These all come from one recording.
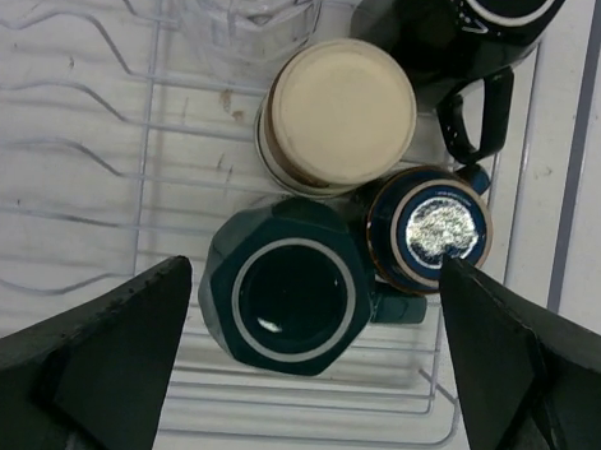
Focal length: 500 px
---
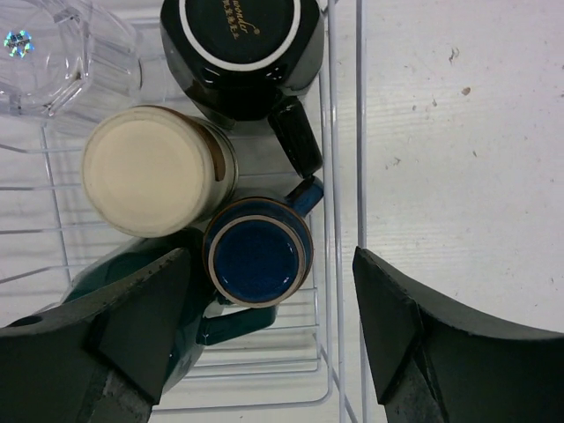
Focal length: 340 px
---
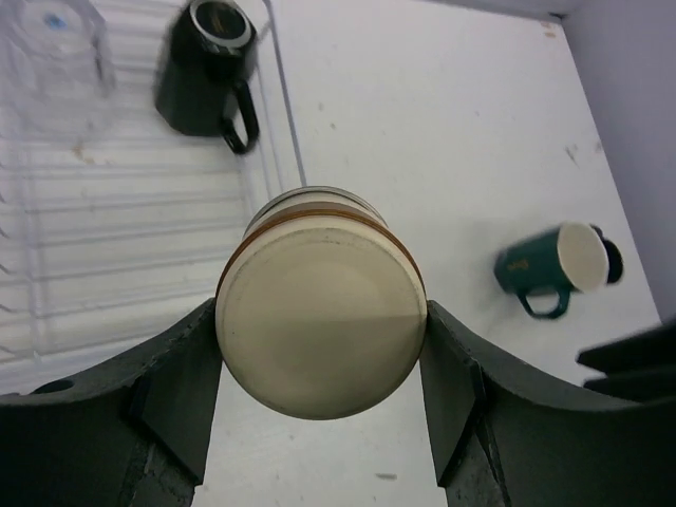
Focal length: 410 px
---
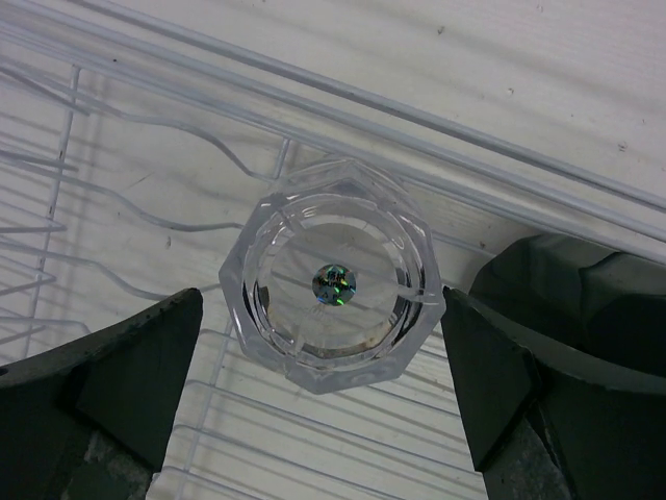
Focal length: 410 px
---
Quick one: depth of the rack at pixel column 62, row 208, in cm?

I'd say 23.4 cm.

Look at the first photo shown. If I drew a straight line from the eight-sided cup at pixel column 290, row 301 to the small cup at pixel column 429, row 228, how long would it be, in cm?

They're about 7.9 cm apart.

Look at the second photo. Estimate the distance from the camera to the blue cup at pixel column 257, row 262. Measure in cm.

That's 18.0 cm.

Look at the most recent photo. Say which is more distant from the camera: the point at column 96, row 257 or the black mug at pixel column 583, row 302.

The point at column 96, row 257.

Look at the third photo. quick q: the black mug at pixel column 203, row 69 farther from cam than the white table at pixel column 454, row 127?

No

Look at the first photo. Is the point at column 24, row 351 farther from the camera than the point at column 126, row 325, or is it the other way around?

The point at column 126, row 325, I'd say.

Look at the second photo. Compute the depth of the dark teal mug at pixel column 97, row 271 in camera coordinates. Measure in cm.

17.0 cm from the camera.

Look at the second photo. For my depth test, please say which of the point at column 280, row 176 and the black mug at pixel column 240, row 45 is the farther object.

the point at column 280, row 176

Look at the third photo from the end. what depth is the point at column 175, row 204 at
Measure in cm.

The depth is 16.7 cm.

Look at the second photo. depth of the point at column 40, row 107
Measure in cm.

Somewhere near 15.9 cm.

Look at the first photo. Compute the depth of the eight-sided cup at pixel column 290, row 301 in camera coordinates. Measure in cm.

It's roughly 18.9 cm from the lens.

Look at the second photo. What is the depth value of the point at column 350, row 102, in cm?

Depth: 25.4 cm.

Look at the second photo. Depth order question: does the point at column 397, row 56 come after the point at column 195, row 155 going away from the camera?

Yes

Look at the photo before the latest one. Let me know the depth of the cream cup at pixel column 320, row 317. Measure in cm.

About 12.2 cm from the camera.

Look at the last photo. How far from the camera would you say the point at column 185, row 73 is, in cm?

About 20.8 cm.

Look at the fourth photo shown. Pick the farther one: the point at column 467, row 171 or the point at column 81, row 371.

The point at column 467, row 171, it's more distant.

